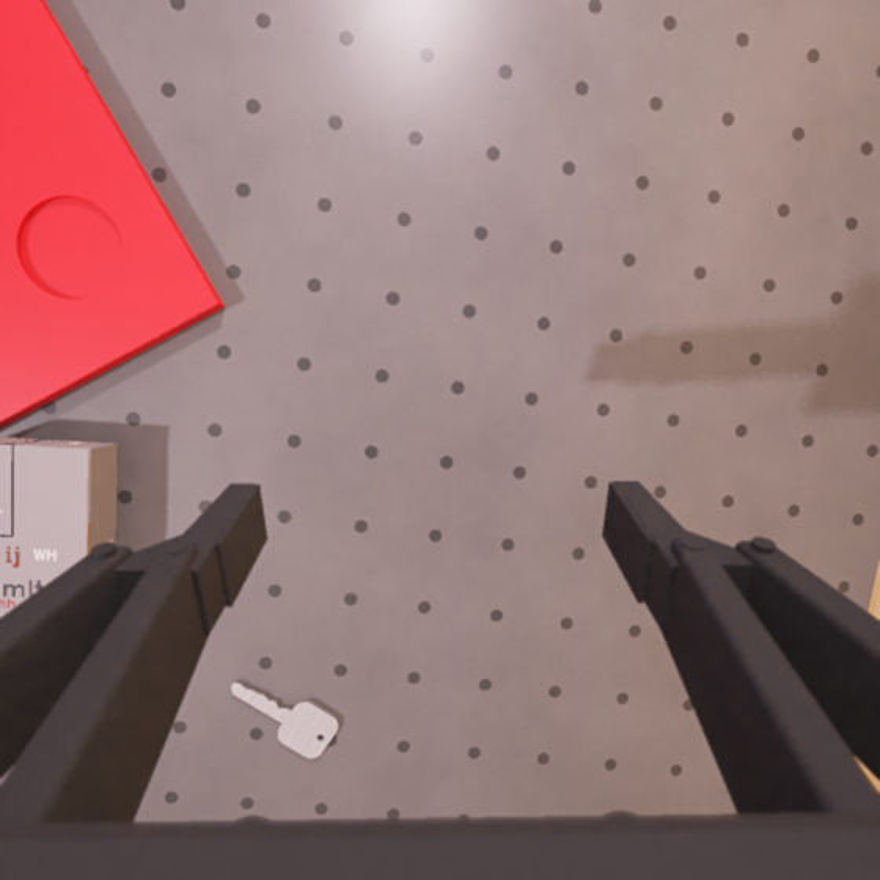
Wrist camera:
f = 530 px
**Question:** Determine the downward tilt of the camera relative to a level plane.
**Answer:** ~83°

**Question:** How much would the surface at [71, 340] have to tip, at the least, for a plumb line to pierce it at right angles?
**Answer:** ~0°

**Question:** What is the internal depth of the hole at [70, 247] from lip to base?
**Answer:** ~0.3 centimeters

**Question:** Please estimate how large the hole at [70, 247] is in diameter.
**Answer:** ~4.7 centimeters

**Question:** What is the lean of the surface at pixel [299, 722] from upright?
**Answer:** ~90°

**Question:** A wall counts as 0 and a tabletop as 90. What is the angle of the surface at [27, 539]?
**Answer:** ~90°

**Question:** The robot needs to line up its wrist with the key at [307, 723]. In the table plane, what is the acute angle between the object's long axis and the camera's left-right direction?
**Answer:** ~35°

